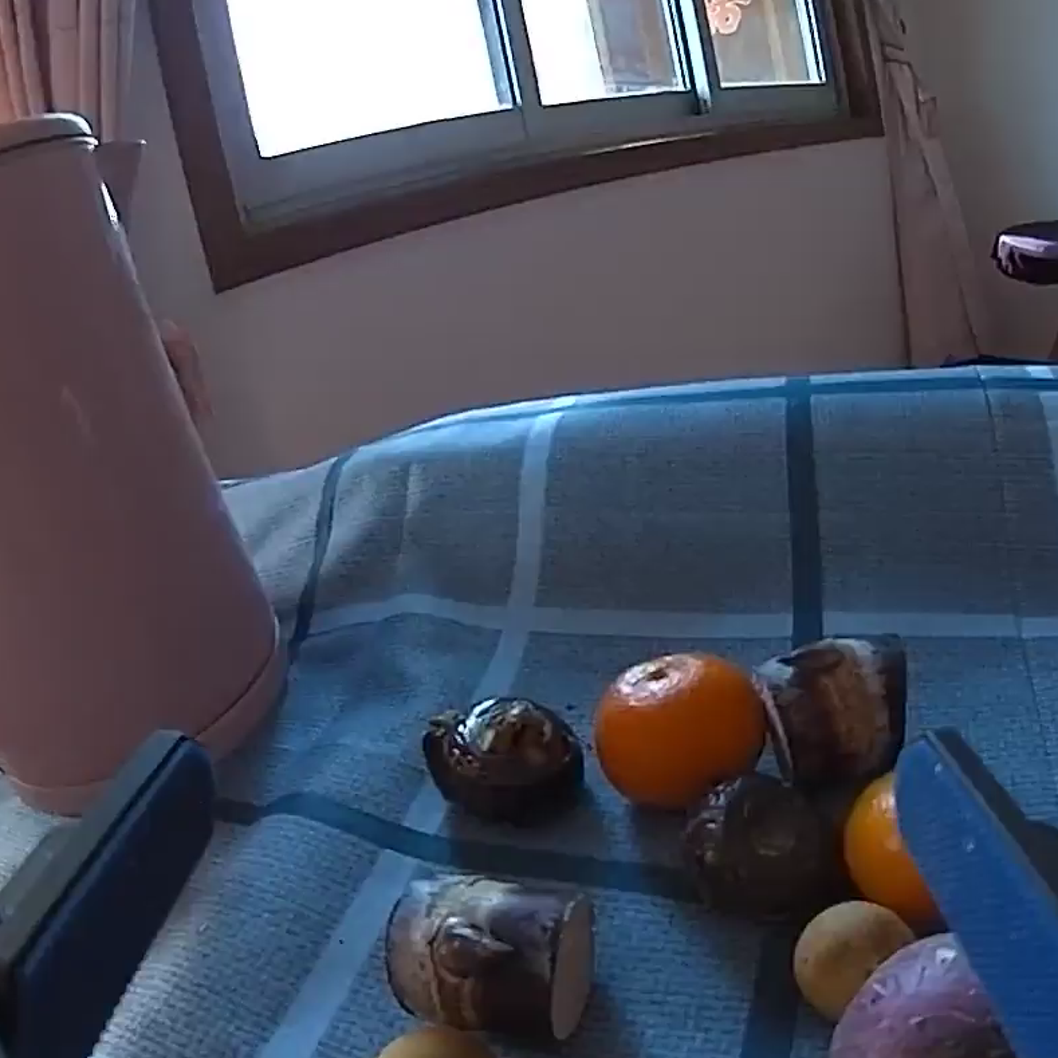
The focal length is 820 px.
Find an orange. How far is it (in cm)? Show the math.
Position in the image: (683, 722)
Opposite edges: (603, 771), (753, 679)
Size in the image = √((753 − 603)² + (771 − 679)²) = 176 px
Actual size ≈ 4.6 cm
Distance from the camera = focal length × actual size ÷ size in the image = 820 × 4.6 ÷ 176 = 21.4 cm
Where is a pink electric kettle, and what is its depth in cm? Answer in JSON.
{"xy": [87, 606], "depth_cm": 23.8}
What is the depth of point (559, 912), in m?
0.15
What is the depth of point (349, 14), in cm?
108.5
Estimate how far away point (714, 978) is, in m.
0.16
